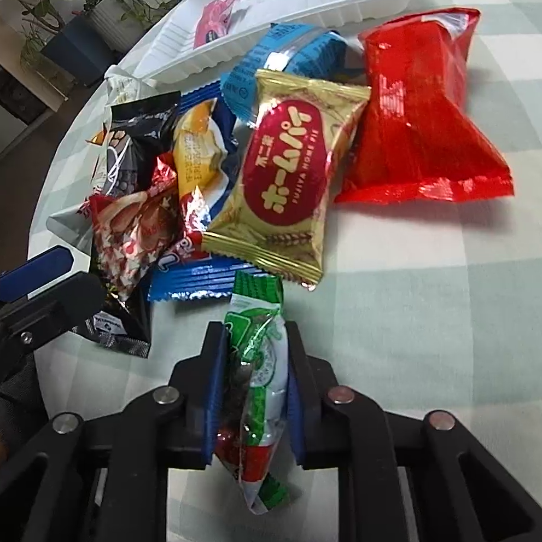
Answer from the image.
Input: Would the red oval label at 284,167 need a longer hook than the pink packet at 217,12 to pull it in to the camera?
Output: no
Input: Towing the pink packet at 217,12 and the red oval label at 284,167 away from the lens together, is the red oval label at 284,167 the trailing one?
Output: yes
